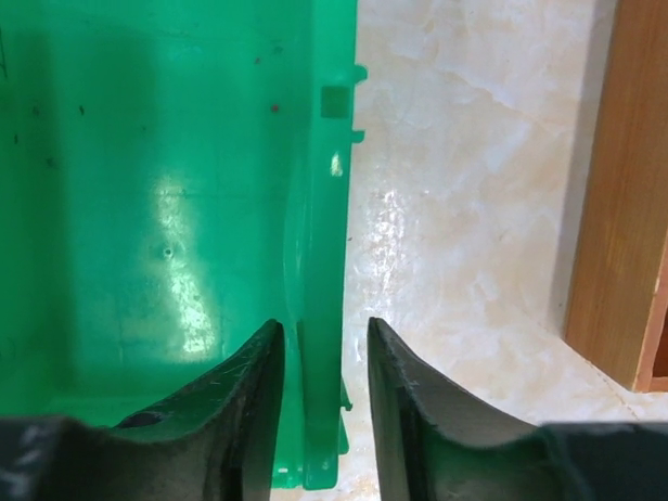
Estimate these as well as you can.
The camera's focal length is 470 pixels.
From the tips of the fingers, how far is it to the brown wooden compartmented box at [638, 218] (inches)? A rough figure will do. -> 5in
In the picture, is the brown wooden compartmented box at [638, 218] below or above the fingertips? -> above
